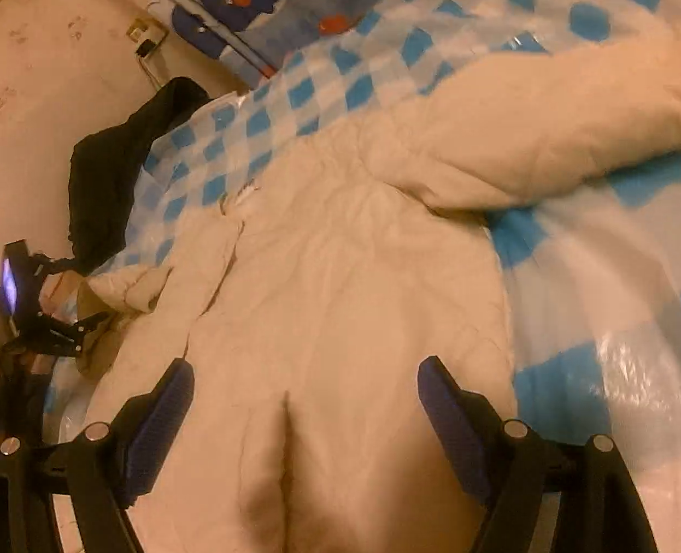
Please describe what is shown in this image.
A cream-coloured long-sleeved jacket lies spread out on a blue and white checked surface, with black robotic grippers visible at the bottom and left side of the view.
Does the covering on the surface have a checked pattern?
Yes, the covering has a checked pattern.
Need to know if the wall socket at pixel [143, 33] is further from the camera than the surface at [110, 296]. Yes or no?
Yes
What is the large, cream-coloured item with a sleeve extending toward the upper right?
It is a jacket.
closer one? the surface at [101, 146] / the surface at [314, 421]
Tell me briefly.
Closer: the surface at [314, 421]
